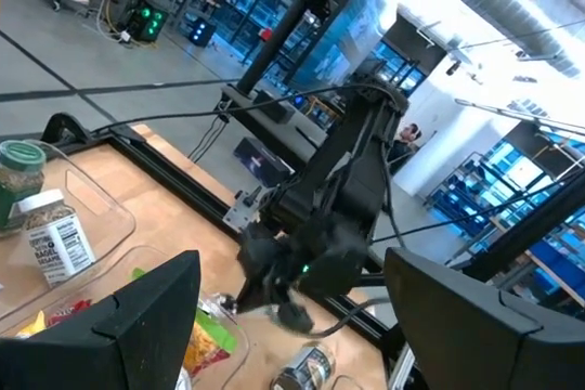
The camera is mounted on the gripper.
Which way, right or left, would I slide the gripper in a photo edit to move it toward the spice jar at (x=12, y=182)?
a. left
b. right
a.

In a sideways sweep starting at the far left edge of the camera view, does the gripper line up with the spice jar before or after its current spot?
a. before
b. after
a.

